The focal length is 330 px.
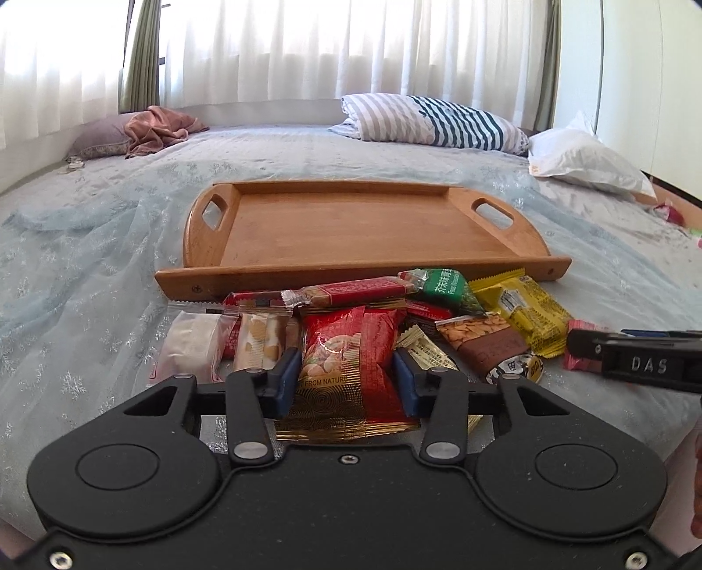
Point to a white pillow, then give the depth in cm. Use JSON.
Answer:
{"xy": [583, 158], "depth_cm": 85.5}

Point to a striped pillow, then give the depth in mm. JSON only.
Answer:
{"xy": [438, 118], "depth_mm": 1261}

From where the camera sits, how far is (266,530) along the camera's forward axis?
1.54 inches

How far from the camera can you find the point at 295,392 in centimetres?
12.5

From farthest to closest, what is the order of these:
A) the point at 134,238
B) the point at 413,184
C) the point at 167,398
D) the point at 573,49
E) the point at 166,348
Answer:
the point at 573,49 > the point at 413,184 > the point at 134,238 > the point at 166,348 > the point at 167,398

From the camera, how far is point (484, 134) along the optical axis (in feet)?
4.29

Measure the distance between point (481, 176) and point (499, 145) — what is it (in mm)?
945

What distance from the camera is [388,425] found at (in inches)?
4.74

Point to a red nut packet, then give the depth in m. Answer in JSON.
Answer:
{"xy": [346, 346], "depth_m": 0.142}

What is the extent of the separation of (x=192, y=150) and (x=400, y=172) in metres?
0.65

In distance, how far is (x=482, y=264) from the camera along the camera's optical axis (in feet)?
0.85

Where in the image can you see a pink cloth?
(162,127)

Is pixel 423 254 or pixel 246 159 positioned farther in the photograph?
pixel 246 159

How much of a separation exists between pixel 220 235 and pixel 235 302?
4.82 inches

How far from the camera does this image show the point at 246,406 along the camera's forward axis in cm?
7.9

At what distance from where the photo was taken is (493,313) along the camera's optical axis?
0.698 feet

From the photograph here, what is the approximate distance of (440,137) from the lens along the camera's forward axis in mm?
1233

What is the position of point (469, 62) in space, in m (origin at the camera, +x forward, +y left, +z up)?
(1.485, -0.679, 1.219)

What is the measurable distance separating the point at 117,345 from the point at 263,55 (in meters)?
1.71

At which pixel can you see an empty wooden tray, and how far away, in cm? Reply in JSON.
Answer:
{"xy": [351, 273], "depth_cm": 23.5}

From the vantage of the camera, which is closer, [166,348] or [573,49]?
[166,348]

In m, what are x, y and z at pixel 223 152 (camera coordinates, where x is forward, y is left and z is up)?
(0.813, 0.347, 0.343)
